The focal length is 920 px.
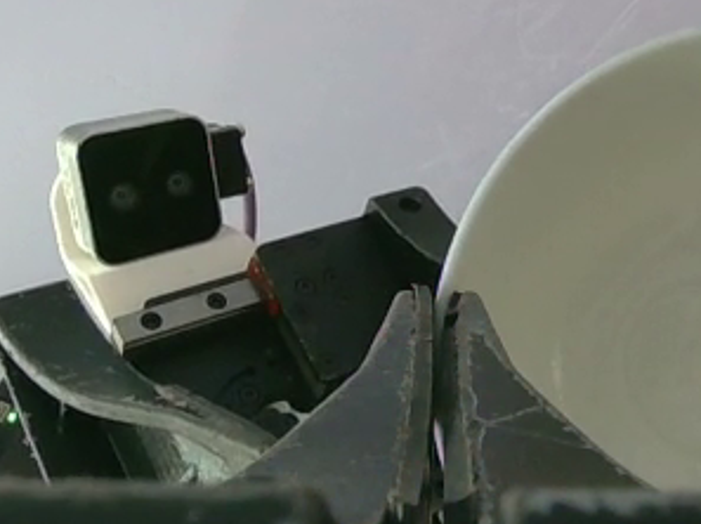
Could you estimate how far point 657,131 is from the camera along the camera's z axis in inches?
6.07

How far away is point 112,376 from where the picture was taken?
0.700ft

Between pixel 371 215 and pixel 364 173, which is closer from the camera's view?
pixel 371 215

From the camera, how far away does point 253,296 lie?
0.917 ft

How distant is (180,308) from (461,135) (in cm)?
44.5

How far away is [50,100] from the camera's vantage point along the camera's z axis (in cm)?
70.0

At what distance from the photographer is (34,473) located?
0.302 m

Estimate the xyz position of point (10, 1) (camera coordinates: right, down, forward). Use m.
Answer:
(-0.242, -0.187, 0.679)

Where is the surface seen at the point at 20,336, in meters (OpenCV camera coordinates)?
(-0.077, 0.017, 0.228)

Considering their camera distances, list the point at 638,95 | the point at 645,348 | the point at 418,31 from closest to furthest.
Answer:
1. the point at 638,95
2. the point at 645,348
3. the point at 418,31

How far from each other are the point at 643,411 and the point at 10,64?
628 mm

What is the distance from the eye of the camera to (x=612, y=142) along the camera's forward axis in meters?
0.154

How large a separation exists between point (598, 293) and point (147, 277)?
0.514 ft

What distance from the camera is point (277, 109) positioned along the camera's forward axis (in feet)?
2.260

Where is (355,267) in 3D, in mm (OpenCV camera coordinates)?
(2, 2, 288)

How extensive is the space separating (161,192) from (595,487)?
0.229 meters

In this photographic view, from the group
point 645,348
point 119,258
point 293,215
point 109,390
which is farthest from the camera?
point 293,215

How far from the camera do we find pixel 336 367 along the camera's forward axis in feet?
0.870

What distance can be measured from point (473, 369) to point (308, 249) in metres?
0.184

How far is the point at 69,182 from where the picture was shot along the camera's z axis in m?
0.285

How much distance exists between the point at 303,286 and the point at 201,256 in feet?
0.115

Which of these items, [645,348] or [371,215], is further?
[371,215]
